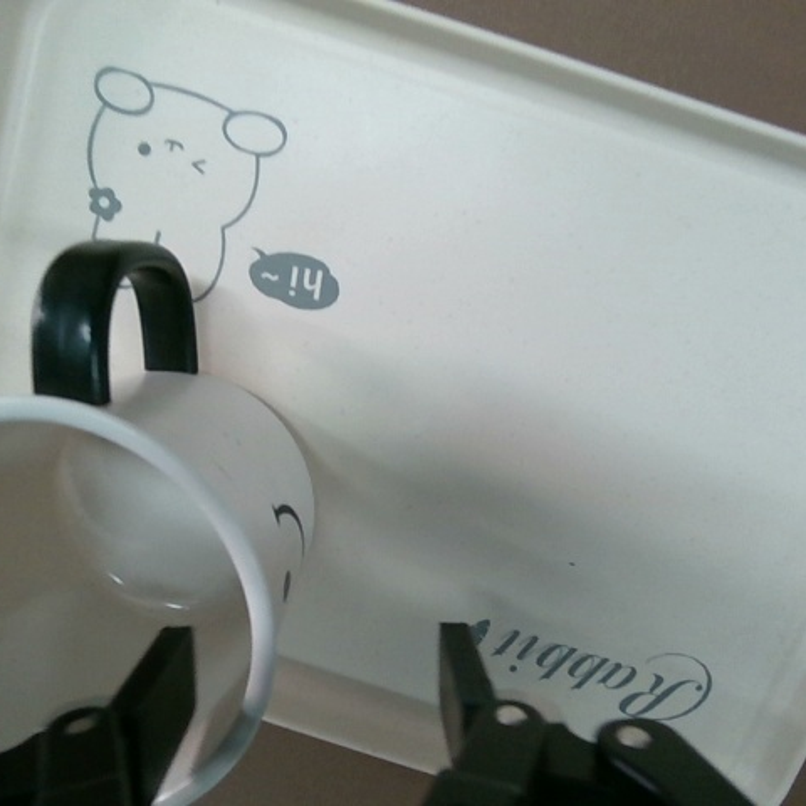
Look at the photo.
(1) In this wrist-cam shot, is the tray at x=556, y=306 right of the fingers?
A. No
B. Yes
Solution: B.
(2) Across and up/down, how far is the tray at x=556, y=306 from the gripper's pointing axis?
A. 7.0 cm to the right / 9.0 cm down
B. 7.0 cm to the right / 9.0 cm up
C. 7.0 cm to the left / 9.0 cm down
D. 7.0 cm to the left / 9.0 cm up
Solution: B.
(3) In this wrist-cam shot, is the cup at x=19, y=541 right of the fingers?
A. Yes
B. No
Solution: B.
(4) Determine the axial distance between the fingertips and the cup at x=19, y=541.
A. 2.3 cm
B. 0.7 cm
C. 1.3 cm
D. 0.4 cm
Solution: A.
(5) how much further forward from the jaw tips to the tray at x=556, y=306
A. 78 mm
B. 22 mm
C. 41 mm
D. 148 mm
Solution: C.
